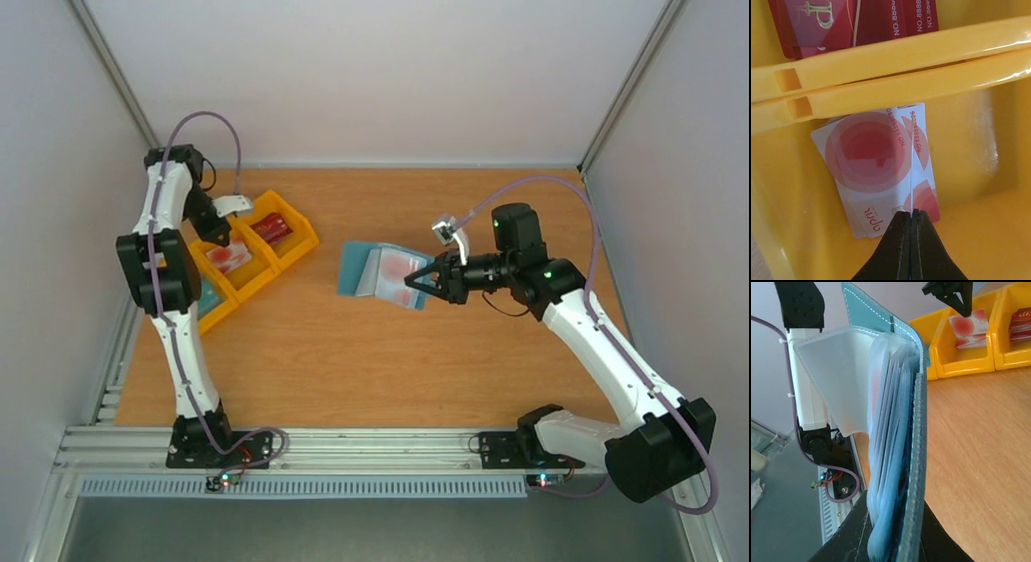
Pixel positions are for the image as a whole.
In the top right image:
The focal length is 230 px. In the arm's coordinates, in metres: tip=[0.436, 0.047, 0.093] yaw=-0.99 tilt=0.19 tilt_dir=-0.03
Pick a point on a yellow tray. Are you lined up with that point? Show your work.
Yellow tray: at (958, 59)
Where the gripper would land: (901, 165)
Gap right in the picture ≈ 0.017 m
Gap up in the picture ≈ 0.064 m
Picture right, in the arm's axes = (cos(yaw), sin(yaw)) = (cos(-0.99), sin(-0.99)) = (0.549, -0.836)
Picture up, in the arm's axes = (-sin(yaw), cos(yaw)) = (0.836, 0.549)
Move = gap right × picture right + gap up × picture up = 0.017 × (0.549, -0.836) + 0.064 × (0.836, 0.549) = (0.063, 0.021) m
Goal = tip + move = (0.436, 0.047) + (0.063, 0.021) = (0.499, 0.068) m
Length of the move = √(0.063² + 0.021²) = 0.066 m
Lined up (within 0.02 m)? 0.066 ≥ 0.02, so no
